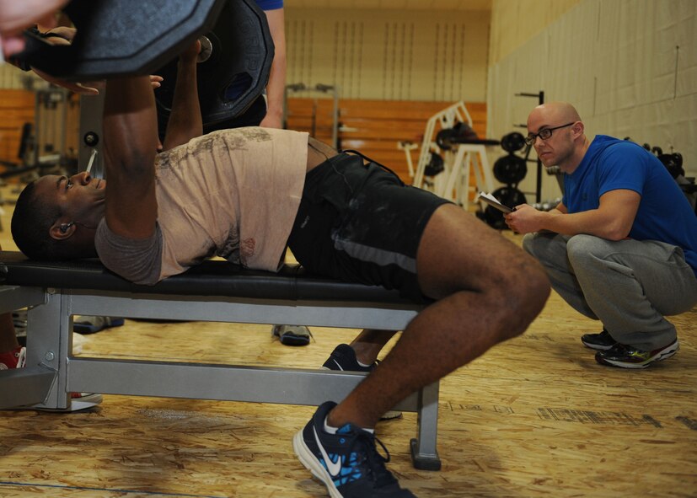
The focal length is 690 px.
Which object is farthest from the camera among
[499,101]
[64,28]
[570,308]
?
[499,101]

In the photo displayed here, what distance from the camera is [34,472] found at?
135 cm

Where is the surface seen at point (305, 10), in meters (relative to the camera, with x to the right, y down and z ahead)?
(-0.78, -4.33, 12.59)

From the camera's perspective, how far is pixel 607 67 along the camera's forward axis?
5512 mm

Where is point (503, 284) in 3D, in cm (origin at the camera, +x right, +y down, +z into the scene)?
(26, 6, 118)

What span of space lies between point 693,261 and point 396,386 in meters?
1.54

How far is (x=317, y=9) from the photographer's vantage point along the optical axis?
12.6 meters

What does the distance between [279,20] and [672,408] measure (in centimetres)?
164

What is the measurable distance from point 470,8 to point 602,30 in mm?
7328

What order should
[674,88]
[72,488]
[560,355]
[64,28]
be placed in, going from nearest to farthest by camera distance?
[72,488] < [64,28] < [560,355] < [674,88]

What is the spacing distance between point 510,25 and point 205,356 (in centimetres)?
891

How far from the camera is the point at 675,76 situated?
4137 millimetres

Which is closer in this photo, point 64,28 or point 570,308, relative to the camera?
point 64,28

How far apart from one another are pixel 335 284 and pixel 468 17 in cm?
1221

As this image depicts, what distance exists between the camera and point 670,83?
4.22 m

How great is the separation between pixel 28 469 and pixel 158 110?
112cm

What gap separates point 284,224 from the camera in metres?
1.39

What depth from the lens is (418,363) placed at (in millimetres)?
1227

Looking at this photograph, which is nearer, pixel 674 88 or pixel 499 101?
pixel 674 88

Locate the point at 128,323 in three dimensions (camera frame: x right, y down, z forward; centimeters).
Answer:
(-86, 29, 272)

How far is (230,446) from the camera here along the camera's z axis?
1527mm

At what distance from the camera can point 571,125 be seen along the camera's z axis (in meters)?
2.52

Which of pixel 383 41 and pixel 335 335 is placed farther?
pixel 383 41
